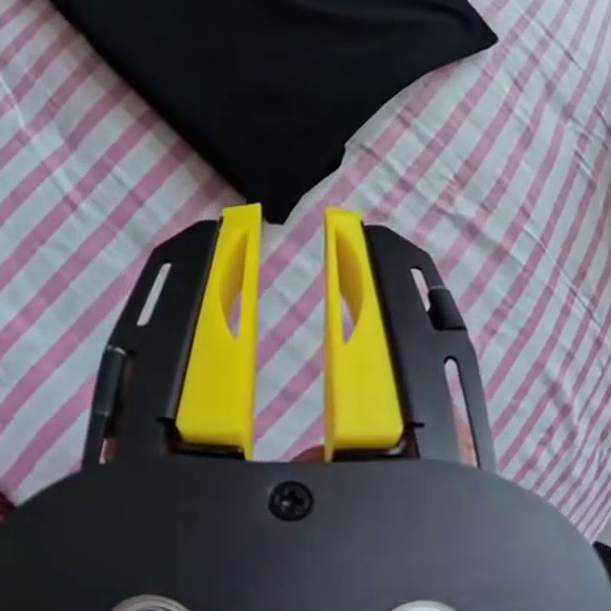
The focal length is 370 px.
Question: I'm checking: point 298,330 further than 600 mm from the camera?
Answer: No.

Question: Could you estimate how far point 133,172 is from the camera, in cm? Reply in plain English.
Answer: In camera coordinates, point 133,172 has a depth of 26.0 cm.

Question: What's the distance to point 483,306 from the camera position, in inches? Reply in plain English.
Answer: Measured from the camera, point 483,306 is 13.0 in away.

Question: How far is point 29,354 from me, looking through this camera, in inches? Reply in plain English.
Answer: From the viewpoint of this photo, point 29,354 is 10.3 in away.

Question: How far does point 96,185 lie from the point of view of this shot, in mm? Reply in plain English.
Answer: From where the picture was taken, point 96,185 is about 256 mm away.

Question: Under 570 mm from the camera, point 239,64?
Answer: Yes.

